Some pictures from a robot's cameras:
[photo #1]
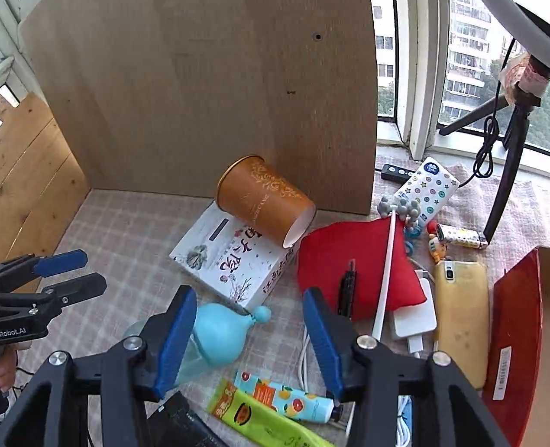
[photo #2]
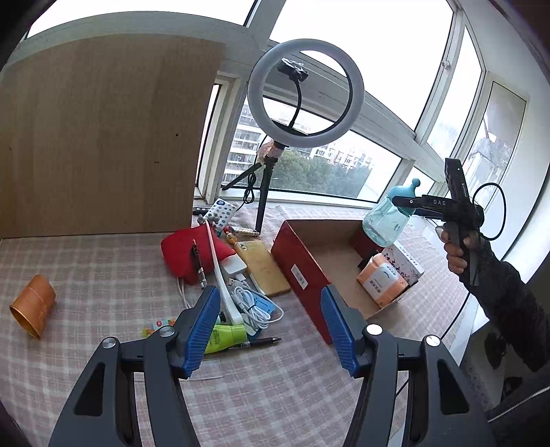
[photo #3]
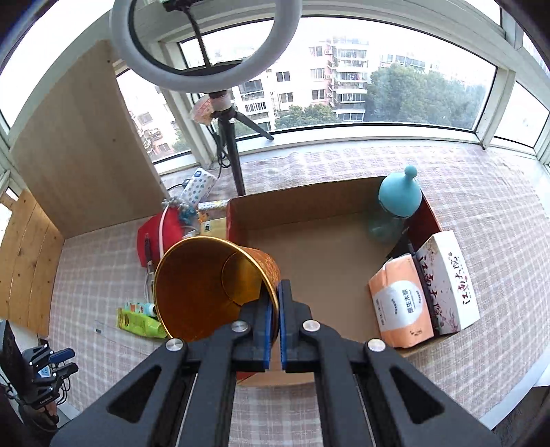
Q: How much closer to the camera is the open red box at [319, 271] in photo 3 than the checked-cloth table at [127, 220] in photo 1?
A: 2.7 inches
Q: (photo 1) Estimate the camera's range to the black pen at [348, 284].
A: 8.8 inches
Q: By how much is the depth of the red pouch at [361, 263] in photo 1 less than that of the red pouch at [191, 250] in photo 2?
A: 4.3 inches
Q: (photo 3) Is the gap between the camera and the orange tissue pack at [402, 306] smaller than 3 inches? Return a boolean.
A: False
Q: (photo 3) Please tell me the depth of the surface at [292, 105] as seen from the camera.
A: 16.4 inches
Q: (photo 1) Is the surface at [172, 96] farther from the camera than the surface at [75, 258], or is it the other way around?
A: The surface at [172, 96]
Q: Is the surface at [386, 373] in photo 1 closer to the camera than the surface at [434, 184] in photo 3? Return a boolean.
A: True
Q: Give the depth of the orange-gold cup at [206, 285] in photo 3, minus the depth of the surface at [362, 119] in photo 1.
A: -3.2 inches
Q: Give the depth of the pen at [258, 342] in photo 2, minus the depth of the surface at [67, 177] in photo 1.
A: -5.5 inches
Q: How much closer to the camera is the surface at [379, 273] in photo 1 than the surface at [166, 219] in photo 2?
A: 7.0 inches
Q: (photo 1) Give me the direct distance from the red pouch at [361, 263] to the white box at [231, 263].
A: 5.2 inches
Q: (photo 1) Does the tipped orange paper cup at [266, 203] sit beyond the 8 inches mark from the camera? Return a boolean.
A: True
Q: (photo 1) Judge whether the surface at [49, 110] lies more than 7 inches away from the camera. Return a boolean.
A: True
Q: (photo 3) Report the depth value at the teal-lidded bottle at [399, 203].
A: 9.7 inches
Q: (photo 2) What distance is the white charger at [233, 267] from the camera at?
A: 15.0 inches
